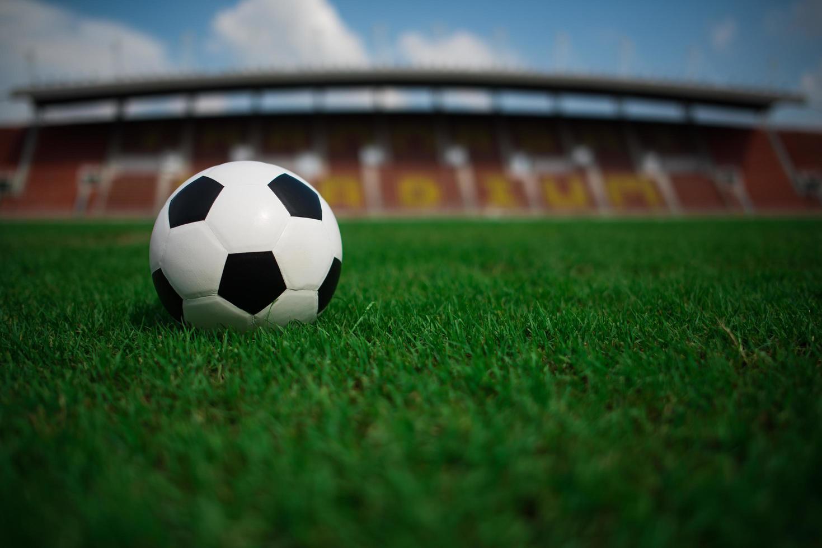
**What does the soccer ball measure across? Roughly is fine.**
Approx. 22 cm.

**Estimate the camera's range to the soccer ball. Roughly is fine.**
Approx. 54 cm.

